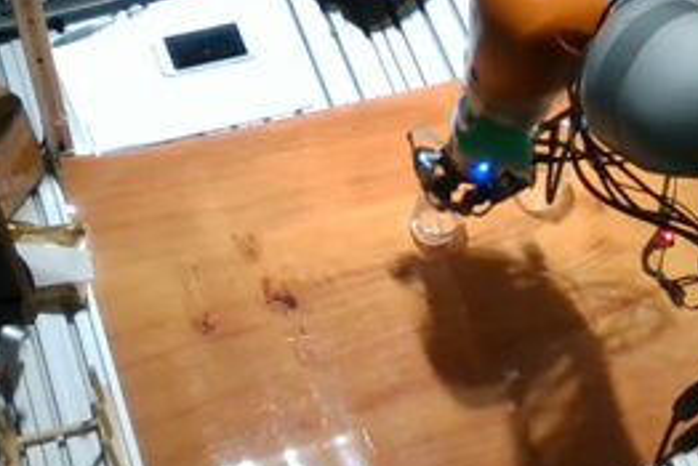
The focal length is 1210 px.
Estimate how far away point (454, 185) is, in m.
1.39
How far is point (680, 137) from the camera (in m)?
0.91
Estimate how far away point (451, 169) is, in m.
1.37
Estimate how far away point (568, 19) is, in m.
1.05
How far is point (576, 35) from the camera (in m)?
1.07
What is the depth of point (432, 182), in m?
1.40
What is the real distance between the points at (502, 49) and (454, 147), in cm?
24.1
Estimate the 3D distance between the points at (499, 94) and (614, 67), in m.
0.23
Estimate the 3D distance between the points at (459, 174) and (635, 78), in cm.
45.1
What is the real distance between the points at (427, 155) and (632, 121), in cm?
45.8
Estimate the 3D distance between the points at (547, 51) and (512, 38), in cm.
3.3
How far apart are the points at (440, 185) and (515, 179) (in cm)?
8.8
